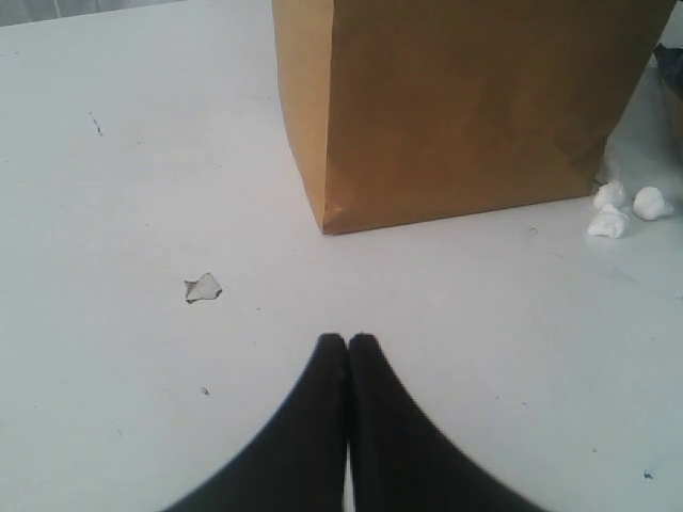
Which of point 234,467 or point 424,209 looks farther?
point 424,209

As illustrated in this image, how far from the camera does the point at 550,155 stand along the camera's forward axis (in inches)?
13.87

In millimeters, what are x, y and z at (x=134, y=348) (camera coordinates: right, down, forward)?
(-108, 61, 279)

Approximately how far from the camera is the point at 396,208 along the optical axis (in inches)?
13.68

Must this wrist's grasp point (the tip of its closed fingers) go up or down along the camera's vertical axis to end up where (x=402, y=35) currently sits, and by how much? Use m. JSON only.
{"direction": "up", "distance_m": 0.131}

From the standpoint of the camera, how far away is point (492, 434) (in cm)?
25.0

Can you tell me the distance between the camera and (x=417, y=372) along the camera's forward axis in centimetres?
27.4

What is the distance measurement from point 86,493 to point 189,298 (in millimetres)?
112

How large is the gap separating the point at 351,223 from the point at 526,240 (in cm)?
12.0

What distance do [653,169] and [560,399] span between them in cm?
25.8

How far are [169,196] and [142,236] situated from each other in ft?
0.143

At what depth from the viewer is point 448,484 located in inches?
2.52

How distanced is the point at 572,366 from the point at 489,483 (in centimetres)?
24.4

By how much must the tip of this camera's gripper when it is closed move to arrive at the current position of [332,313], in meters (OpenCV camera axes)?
(-0.006, 0.015, 0.183)

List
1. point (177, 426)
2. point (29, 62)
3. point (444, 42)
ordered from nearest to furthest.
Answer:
point (177, 426)
point (444, 42)
point (29, 62)

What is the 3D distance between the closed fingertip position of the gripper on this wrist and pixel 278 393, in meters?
0.153

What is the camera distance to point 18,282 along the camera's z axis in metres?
0.311

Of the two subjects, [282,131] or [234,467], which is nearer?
[234,467]

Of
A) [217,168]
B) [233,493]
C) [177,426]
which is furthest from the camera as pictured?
[217,168]

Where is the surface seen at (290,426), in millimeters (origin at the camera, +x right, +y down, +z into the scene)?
(-7, 29, 79)

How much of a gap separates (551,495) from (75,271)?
281mm

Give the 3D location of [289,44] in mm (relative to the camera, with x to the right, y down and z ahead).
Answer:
(-32, -122, 341)

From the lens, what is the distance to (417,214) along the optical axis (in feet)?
1.173

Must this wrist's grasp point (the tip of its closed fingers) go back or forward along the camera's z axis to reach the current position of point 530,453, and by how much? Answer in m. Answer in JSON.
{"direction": "forward", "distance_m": 0.124}

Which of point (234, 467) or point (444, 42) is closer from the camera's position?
point (234, 467)

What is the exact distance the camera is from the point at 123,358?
0.274m

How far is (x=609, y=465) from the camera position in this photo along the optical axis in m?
0.241
